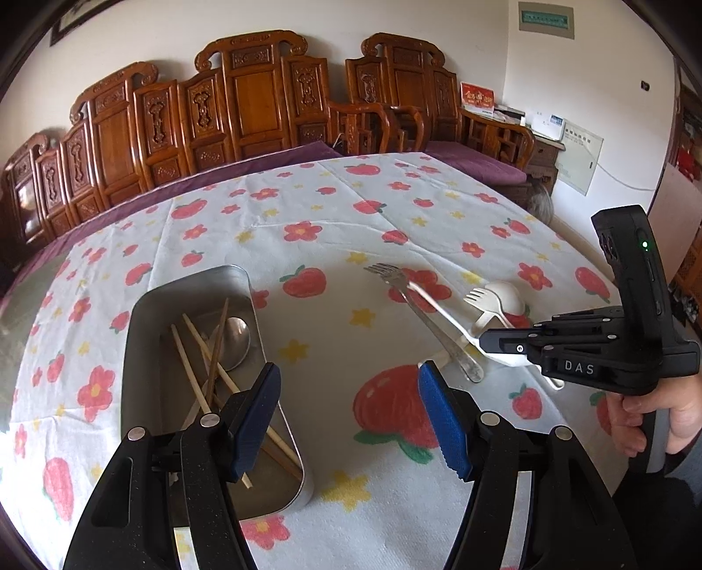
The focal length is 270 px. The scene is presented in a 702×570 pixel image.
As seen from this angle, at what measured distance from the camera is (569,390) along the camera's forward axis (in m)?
0.191

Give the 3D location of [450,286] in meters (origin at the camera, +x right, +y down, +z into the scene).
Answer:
(0.114, -0.013, 0.292)

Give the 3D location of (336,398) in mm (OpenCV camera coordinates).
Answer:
(-11, 79, 202)

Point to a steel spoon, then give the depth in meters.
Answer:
(235, 340), 0.226 meters

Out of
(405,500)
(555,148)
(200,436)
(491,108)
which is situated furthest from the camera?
(491,108)

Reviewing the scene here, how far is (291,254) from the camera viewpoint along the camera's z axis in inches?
13.02

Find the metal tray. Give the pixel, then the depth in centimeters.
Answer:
(145, 333), 20.0 centimeters

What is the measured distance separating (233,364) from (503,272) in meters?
0.331

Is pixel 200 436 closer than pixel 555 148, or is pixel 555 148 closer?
pixel 200 436

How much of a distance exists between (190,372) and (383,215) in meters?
0.336

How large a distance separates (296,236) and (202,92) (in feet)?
3.584

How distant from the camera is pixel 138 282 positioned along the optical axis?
0.297 metres

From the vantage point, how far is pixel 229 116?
35.39 inches

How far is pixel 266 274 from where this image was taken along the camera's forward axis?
0.304 metres

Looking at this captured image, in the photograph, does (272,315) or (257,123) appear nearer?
(272,315)

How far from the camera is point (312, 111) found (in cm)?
102.6

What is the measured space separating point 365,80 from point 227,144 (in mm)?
740

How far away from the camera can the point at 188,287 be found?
225 millimetres

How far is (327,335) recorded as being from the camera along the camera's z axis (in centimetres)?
24.5
